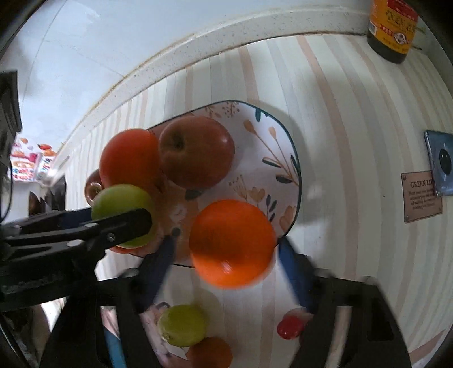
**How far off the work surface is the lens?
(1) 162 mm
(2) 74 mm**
(1)

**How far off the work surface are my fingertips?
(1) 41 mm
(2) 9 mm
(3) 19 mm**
(1)

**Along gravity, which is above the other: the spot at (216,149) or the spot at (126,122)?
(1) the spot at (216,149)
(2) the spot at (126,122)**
(1)

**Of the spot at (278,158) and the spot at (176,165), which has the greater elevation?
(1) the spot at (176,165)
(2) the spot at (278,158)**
(1)

